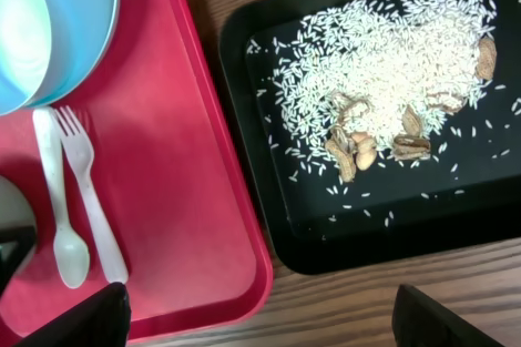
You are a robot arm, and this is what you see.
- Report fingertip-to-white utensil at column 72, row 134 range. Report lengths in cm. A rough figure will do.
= 26
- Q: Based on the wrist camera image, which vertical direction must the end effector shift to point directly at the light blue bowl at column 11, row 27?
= up
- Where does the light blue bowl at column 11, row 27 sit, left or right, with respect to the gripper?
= left
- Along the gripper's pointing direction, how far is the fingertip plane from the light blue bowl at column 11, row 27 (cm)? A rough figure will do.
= 24
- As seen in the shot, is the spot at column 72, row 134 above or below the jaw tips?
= above
